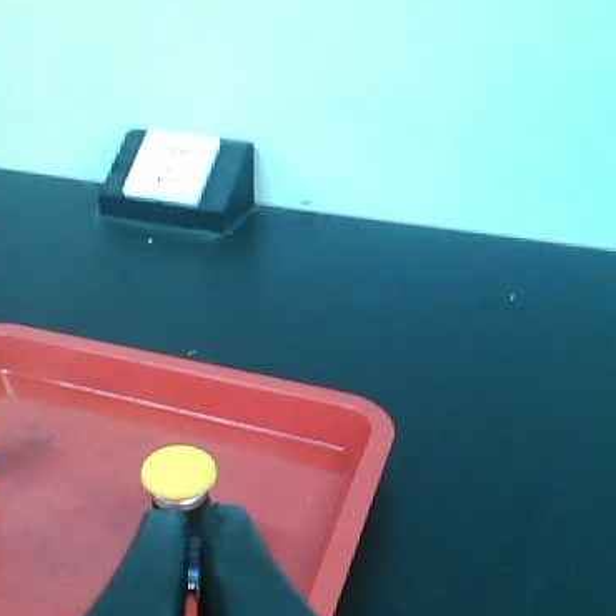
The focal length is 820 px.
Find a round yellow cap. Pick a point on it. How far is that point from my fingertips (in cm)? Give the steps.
Where the fingertips would meet: pixel (193, 568), depth ≈ 12.0 cm
Round yellow cap: pixel (180, 473), depth ≈ 41.4 cm
Ahead = object depth - fingertip depth = 41.4 - 12.0 = 29.4 cm
Right of the fingertips ≈ -0.6 cm
Down from the fingertips ≈ 2.6 cm
Distance = √(ahead² + right² + down²) = √(29.4² + (-0.6)² + 2.6²) = 29.5 cm
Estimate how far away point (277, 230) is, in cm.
84.3
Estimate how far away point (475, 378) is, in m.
0.613
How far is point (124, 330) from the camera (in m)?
0.687
